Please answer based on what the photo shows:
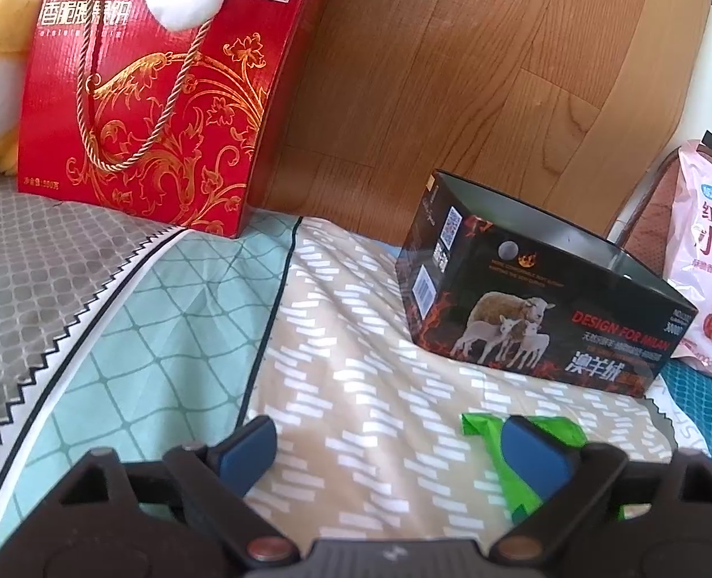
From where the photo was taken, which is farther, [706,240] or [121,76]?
[706,240]

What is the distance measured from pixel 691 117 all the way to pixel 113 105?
0.55m

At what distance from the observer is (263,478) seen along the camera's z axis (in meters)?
0.14

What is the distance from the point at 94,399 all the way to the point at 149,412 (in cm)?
2.4

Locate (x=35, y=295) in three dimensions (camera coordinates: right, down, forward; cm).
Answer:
(-16.0, -0.1, 16.5)

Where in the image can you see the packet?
(494, 456)

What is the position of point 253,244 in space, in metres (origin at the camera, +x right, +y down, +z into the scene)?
(-0.071, -0.032, 0.287)

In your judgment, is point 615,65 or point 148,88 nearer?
point 148,88

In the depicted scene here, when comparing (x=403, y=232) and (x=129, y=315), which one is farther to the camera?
(x=403, y=232)

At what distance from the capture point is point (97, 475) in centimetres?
7.4

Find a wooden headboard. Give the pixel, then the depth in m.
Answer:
(469, 76), 0.327 m

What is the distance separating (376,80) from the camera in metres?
0.34

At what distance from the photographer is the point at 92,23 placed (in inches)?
8.05

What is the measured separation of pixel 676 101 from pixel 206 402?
0.47 meters

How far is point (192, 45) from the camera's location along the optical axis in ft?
0.72

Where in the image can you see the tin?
(543, 308)

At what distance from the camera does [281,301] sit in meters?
0.24

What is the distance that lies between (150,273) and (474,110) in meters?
0.30

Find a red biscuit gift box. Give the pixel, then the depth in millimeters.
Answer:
(158, 99), 240 millimeters

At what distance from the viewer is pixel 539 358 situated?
24.1 cm

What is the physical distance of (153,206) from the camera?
0.28 metres
